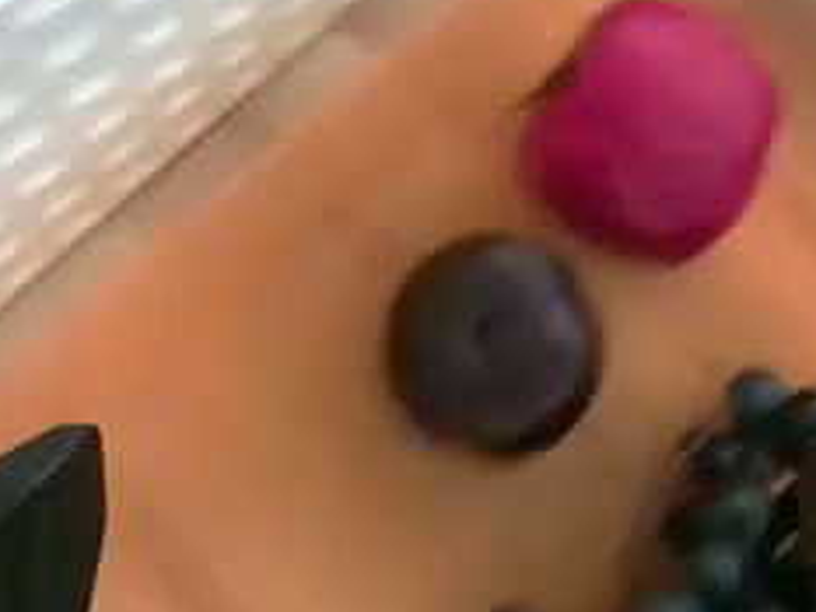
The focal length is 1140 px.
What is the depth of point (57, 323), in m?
0.280
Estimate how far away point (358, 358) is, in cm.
31.2
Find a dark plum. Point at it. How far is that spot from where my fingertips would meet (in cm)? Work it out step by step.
Where the fingertips would meet: pixel (483, 484), depth ≈ 10.9 cm
Dark plum: pixel (499, 344), depth ≈ 26.6 cm
Ahead = object depth − fingertip depth = 26.6 − 10.9 = 15.7 cm
Right of the fingertips ≈ 1.9 cm
Down from the fingertips ≈ -0.6 cm
Total distance = √(ahead² + right² + down²) = √(15.7² + 1.9² + (-0.6)²) = 15.8 cm
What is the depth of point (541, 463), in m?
0.306
